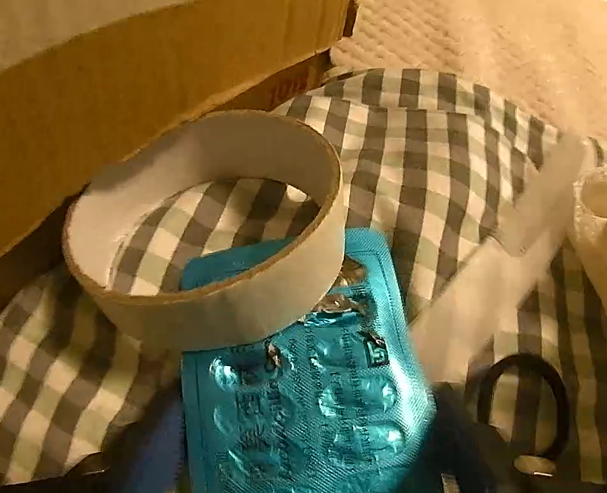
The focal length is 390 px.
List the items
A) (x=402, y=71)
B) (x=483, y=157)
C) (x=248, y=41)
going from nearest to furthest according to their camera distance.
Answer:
(x=248, y=41), (x=483, y=157), (x=402, y=71)

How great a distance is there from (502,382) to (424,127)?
112 mm

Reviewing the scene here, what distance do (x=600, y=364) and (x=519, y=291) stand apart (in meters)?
0.047

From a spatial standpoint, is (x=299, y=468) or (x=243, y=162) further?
(x=243, y=162)

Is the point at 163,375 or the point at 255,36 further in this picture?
the point at 255,36

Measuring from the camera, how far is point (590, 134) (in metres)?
0.191

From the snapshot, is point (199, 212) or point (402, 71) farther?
point (402, 71)

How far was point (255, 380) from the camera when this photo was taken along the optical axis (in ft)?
0.330

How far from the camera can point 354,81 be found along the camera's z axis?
0.611 ft

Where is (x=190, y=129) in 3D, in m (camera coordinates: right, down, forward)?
(-0.039, -0.041, 0.129)

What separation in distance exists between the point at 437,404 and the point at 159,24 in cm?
13.1

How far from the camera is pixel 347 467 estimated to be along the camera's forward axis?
88mm

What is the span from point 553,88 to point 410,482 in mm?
248

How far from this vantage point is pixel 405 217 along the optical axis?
0.447 feet

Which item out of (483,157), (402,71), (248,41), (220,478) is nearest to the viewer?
(220,478)

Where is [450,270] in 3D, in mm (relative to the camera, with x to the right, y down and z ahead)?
(51, 8, 129)

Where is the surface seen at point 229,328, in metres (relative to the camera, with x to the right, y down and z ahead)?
(-0.019, 0.021, 0.098)

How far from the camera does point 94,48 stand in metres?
0.079

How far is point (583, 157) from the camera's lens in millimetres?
163

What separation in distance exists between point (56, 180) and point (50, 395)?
6.4 centimetres

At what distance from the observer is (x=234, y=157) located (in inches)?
5.51

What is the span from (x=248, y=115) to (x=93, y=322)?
0.086m

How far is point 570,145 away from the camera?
0.168m
